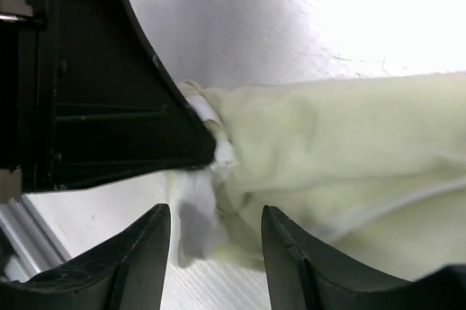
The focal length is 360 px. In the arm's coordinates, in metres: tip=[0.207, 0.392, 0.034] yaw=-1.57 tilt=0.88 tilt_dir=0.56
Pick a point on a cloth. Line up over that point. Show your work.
Cloth: at (386, 165)
Going straight down, the gripper lands at: (227, 199)
Error right in the image ≈ 0.064 m
Error up in the image ≈ 0.021 m
Image right, in the arm's axes = (cos(yaw), sin(yaw)) = (cos(-1.57), sin(-1.57)) = (0.001, -1.000)
Image up, in the arm's axes = (-sin(yaw), cos(yaw)) = (1.000, 0.001)
Move = error right × image right + error up × image up = 0.064 × (0.001, -1.000) + 0.021 × (1.000, 0.001) = (0.021, -0.064) m
New position = tip + move = (0.207, 0.392) + (0.021, -0.064) = (0.228, 0.328) m
Distance to move = √(0.021² + (-0.064)²) = 0.067 m
Lined up to begin with (within 0.02 m)? 0.067 ≥ 0.02, so no
